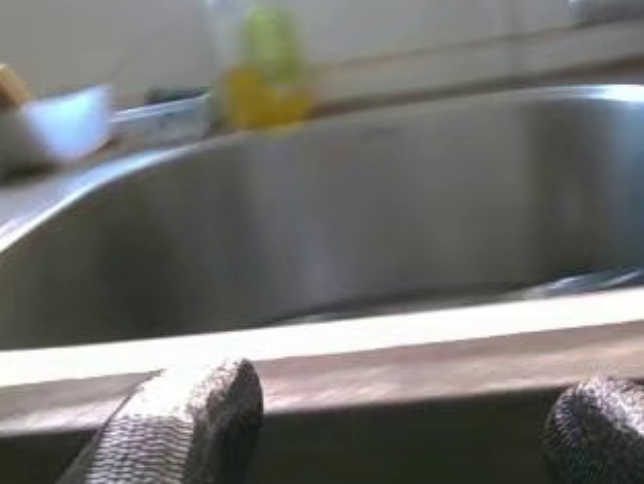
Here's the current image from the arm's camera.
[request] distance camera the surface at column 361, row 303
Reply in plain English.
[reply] In this image, the depth of the surface at column 361, row 303 is roughly 0.760 m.
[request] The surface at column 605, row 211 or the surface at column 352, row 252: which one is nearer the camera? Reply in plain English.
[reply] In the comparison between the surface at column 605, row 211 and the surface at column 352, row 252, the closer to the camera is the surface at column 605, row 211.
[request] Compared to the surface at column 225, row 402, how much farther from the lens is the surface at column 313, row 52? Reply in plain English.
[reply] The range offset of the surface at column 313, row 52 beyond the surface at column 225, row 402 is 0.687 m.
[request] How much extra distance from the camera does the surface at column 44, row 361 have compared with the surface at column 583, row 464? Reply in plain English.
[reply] The depth of the surface at column 44, row 361 exceeds that of the surface at column 583, row 464 by 0.214 m.
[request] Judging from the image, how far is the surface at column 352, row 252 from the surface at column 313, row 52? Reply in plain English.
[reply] A straight line from the surface at column 352, row 252 to the surface at column 313, row 52 would be 0.184 m long.
